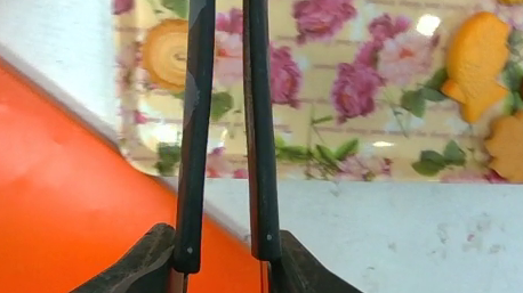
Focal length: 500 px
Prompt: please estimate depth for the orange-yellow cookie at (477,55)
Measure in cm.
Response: 27.0

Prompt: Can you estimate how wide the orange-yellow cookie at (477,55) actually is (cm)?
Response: 3.2

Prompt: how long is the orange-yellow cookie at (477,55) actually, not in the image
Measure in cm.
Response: 6.2

